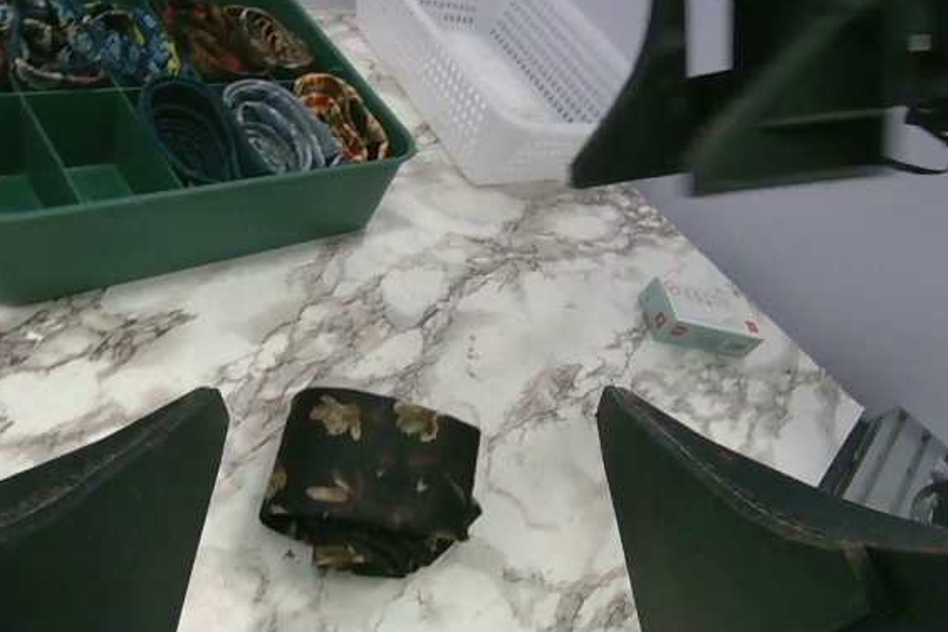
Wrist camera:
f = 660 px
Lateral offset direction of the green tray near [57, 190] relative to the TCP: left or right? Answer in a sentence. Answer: To reach the green tray near [57, 190], the hand has to go left.
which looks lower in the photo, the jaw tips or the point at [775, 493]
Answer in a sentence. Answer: The point at [775, 493] is lower in the photo.
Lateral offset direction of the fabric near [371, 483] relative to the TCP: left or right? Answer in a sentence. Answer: To reach the fabric near [371, 483], the hand has to go left.
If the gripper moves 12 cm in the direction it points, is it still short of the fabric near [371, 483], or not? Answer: No
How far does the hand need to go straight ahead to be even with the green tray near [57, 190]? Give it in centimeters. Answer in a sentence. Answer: Along where the gripper points, the separation between its tips and the green tray near [57, 190] is 23.2 cm.
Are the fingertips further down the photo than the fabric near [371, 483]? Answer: No.
